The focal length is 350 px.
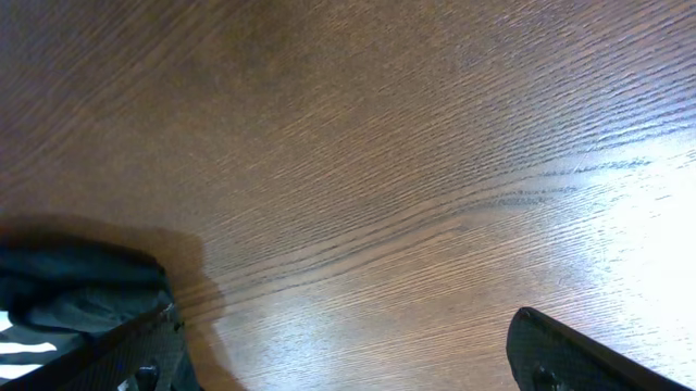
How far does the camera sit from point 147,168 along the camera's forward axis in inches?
9.73

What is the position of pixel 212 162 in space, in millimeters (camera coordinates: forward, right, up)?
(233, -88, 21)

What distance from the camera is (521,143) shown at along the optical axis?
0.188m

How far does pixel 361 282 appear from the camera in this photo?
0.248m

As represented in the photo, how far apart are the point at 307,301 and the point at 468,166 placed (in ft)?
0.502

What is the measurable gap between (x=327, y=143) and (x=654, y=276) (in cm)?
20.4

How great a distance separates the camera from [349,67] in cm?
19.1

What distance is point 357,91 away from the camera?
0.195 m

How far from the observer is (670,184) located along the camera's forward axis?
7.10 inches

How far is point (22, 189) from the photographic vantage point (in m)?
0.283

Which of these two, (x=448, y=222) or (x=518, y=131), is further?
(x=448, y=222)

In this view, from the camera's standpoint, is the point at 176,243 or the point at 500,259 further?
the point at 176,243

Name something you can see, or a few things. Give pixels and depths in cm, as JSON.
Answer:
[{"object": "shirt", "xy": [65, 285], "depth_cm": 28.9}]

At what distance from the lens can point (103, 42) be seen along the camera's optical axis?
21.5cm

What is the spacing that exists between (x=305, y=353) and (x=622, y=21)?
29.4 cm

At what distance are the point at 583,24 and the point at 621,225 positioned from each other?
0.362 feet

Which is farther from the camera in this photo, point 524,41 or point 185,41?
point 185,41

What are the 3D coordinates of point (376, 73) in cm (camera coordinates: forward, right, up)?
(18.9, 1.7, 6.5)
